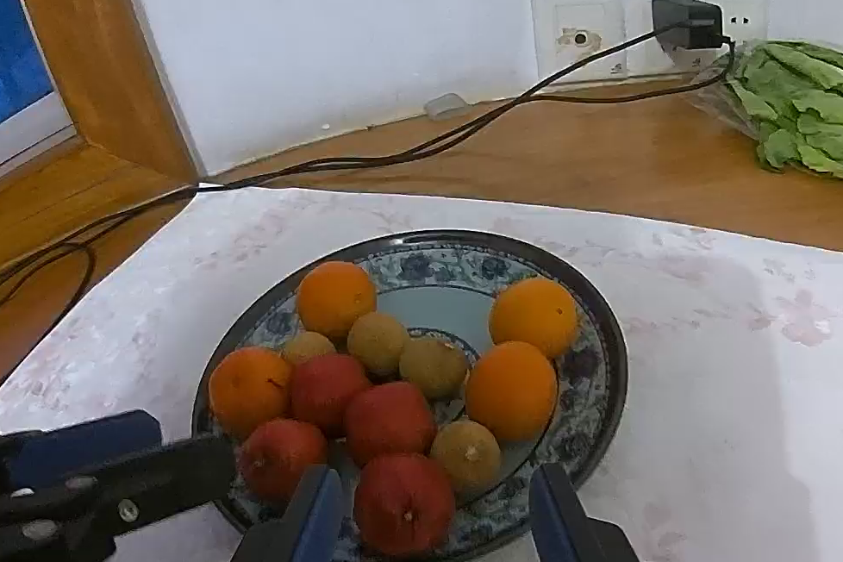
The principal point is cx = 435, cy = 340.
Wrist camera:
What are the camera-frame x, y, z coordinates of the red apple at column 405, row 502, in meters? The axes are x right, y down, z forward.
(-0.009, 0.045, 0.144)

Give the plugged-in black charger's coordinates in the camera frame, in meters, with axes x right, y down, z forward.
(0.205, -0.265, 0.351)

